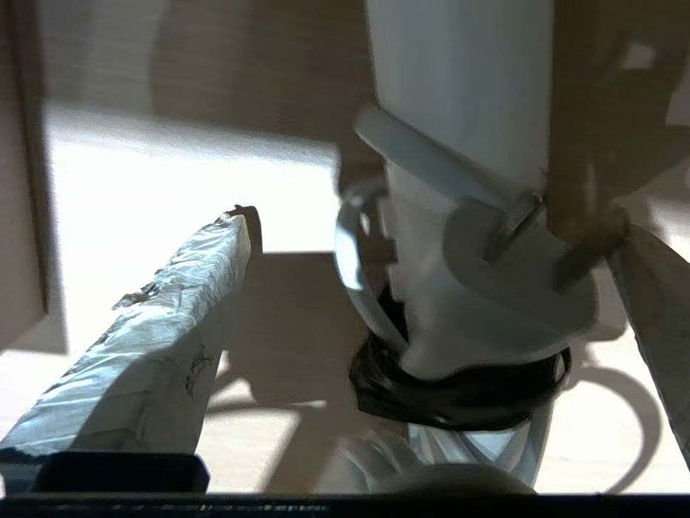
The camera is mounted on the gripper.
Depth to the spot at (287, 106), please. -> About 15.0 centimetres
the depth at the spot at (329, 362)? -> About 18.0 centimetres
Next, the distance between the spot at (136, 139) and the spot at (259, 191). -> About 4.3 centimetres
